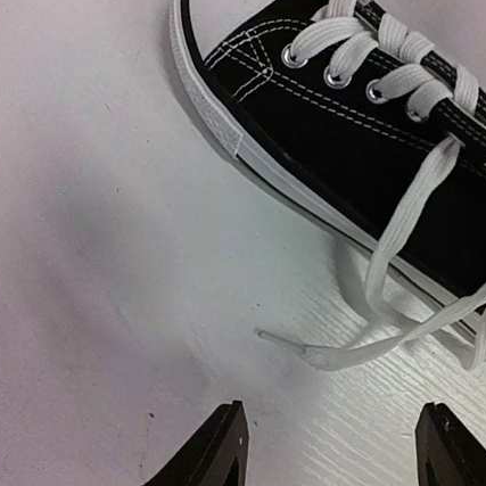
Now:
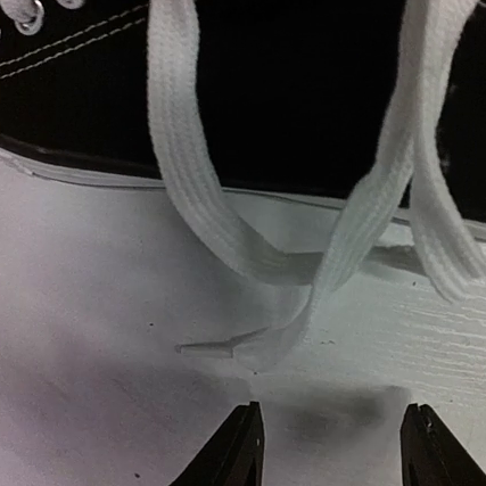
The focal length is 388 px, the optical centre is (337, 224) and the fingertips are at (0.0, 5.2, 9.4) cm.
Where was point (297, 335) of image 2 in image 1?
[362, 358]
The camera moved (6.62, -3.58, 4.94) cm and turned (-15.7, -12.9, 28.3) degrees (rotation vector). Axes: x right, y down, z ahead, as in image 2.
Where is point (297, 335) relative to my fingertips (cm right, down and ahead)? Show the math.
In image 1: (362, 358)
Lens distortion: small
Corrected for the turn = (362, 358) rotated by (15.7, 12.9, -28.3) degrees = (482, 205)
Disparity in x = 482 - 297 = 185 px
Pixels from centre = 482 - 337 = 145 px
Depth = (focal length × move right - pixels from centre × move ahead) / disparity = (388 × 6.62 - 145 × 4.94) / 185 = (2568.56 - 716.3) / 185 = 1852.26 / 185 = 10.0 cm
Right of the camera ≈ -1.1 cm
Down from the camera ≈ 3.0 cm
From the fingertips = (right, down, depth) - fingertips = (-1.1, 3.0, 10.0) - (0.0, 5.2, 9.4) = (-1.1, -2.2, 0.6) cm
Would the fingertips close on that exact spot? no
